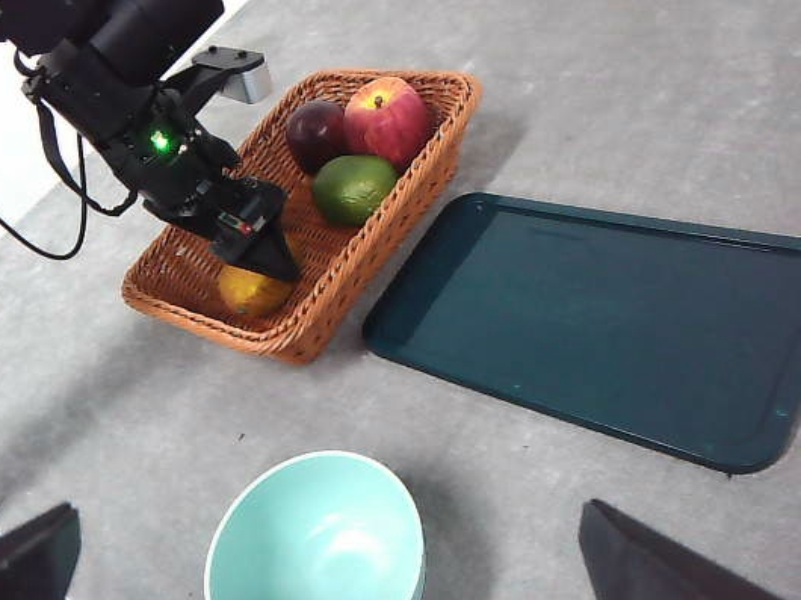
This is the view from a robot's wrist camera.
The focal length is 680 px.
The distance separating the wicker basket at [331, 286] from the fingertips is 34.1 cm.
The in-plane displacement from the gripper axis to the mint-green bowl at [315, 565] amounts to 0.9 cm left and 19.1 cm down.
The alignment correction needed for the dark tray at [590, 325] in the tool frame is 16.4 cm right and 6.4 cm down.
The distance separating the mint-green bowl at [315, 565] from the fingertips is 30.0 cm.
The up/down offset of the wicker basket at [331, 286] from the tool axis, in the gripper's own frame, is 4.7 cm down.
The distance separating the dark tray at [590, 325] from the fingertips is 35.3 cm.
